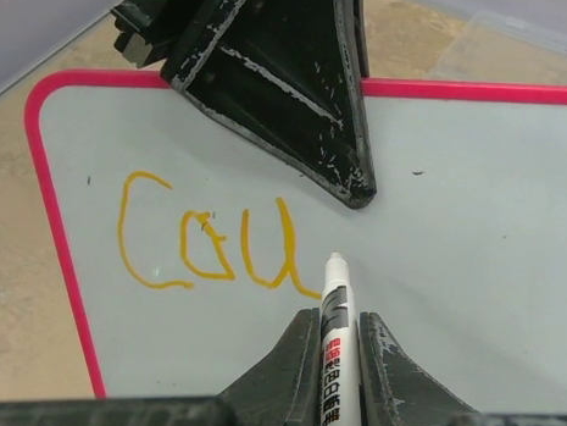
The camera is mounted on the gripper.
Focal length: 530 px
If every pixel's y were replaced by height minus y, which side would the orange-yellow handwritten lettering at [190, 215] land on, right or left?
left

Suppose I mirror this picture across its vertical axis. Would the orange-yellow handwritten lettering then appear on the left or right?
right

